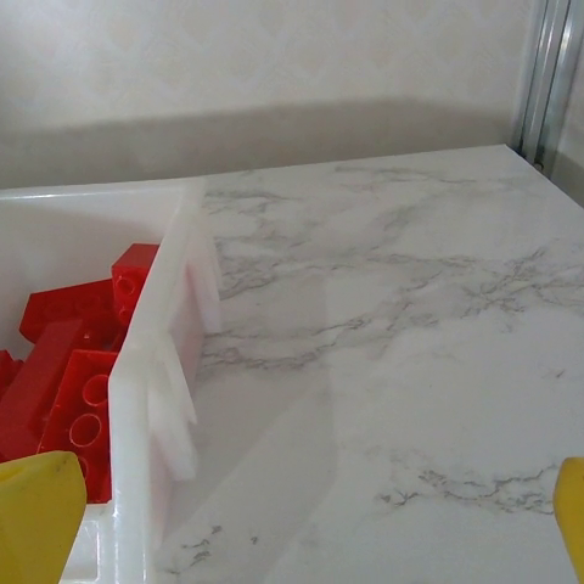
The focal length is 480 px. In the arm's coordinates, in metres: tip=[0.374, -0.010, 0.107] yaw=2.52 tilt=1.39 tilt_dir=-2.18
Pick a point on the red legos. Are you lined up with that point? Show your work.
Red legos: at (49, 377)
Going straight down, the gripper lands: below the picture
Gap right in the picture ≈ -0.119 m
Gap up in the picture ≈ 0.087 m
Picture right, in the arm's axes = (cos(yaw), sin(yaw)) = (cos(2.52), sin(2.52)) = (-0.813, 0.582)
Picture up, in the arm's axes = (-sin(yaw), cos(yaw)) = (-0.582, -0.813)
Move = gap right × picture right + gap up × picture up = -0.119 × (-0.813, 0.582) + 0.087 × (-0.582, -0.813) = (0.046, -0.140) m
Target = tip + move = (0.374, -0.010) + (0.046, -0.140) = (0.420, -0.150) m
Length of the move = √(0.046² + (-0.140)²) = 0.147 m
Lined up (within 0.02 m)? 0.147 ≥ 0.02, so no
